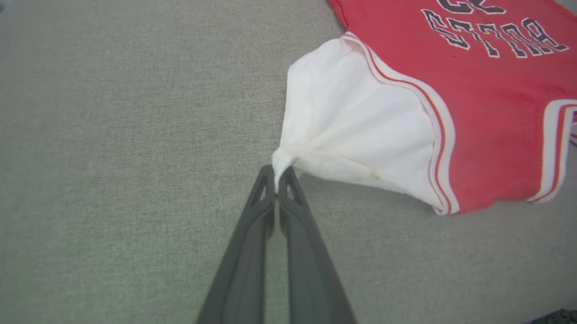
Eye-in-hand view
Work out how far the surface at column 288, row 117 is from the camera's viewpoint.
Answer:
Approximately 141 millimetres.
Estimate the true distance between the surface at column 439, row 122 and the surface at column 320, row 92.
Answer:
My estimate is 84 millimetres.
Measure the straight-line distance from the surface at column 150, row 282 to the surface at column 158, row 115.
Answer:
My estimate is 111 millimetres.
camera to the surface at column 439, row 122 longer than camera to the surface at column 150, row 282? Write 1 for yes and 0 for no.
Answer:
1
